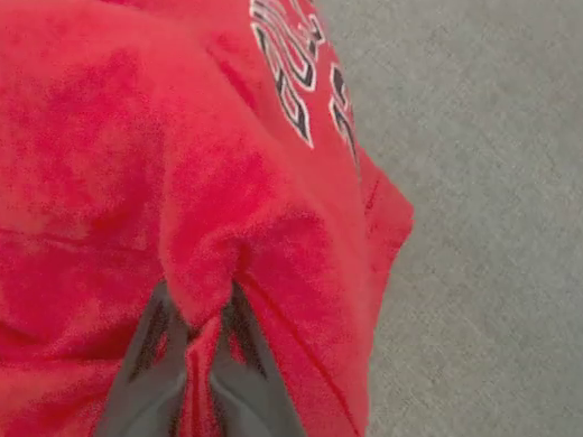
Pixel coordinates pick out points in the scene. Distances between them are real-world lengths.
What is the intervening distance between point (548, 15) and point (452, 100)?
0.373 ft

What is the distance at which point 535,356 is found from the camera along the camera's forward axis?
0.724ft

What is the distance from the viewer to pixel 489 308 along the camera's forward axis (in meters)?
0.222

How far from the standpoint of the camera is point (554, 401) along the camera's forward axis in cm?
21.5

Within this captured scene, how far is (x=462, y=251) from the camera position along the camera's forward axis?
0.229 metres

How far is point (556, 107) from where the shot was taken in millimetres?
295

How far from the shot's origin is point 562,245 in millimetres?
251

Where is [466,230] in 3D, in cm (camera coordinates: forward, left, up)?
(23.5, -7.0, -0.5)

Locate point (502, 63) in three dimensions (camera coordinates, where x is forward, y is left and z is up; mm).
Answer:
(299, -107, 80)

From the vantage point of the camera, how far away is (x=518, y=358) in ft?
0.712

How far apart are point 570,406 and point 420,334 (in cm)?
6.5

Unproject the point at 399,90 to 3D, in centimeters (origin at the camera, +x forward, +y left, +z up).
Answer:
(26.0, -4.8, 5.9)

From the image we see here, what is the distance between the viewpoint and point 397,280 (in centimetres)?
21.1

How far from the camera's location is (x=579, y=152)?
0.285 m
